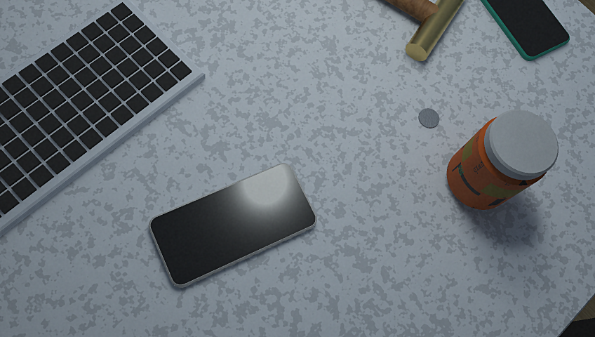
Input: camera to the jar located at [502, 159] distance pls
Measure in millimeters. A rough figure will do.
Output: ~494 millimetres
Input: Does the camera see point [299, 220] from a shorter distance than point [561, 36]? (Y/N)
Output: Y
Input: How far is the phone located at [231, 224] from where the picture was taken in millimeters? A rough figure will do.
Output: ~546 millimetres
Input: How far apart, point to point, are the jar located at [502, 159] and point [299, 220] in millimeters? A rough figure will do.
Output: ~196 millimetres
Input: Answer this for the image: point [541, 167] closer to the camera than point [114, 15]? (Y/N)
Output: Y
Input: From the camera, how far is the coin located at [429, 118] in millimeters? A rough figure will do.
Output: ~618 millimetres
